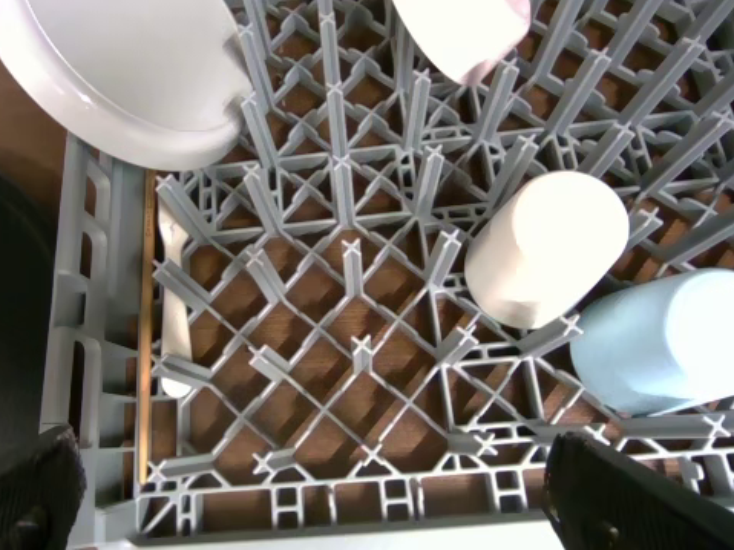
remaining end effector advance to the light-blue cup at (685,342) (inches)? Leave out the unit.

4.8

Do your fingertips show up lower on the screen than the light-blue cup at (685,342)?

yes

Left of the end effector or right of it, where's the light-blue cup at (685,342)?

right

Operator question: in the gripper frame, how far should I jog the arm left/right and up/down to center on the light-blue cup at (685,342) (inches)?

right by 6.7, down by 2.0

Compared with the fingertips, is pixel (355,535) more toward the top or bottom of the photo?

bottom

